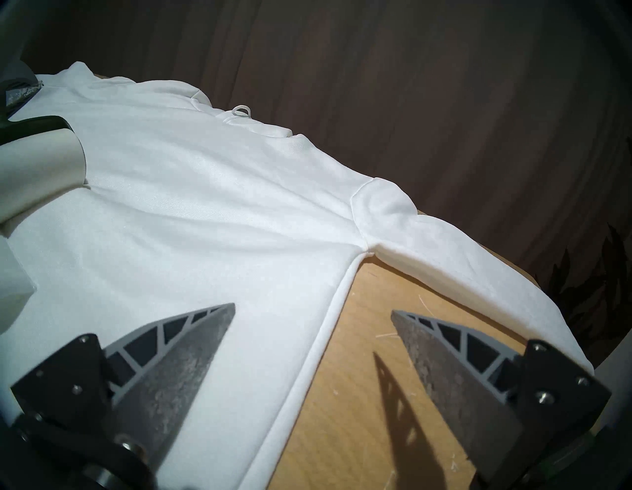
Operator: Tell me the distance from the viewpoint to point <292, 303>. Use centimeters. Just the number.
Robot: 13
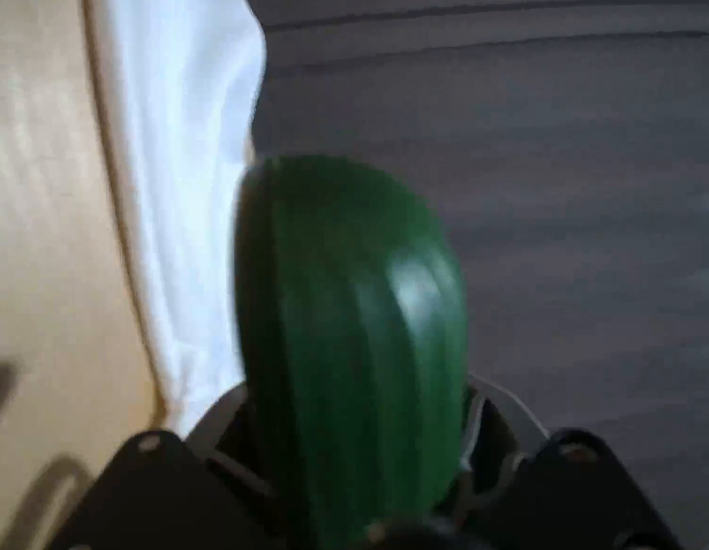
Operator: Tell me the distance from the viewpoint to point <666, 501>. Use centimeters. Just the number.
Robot: 144
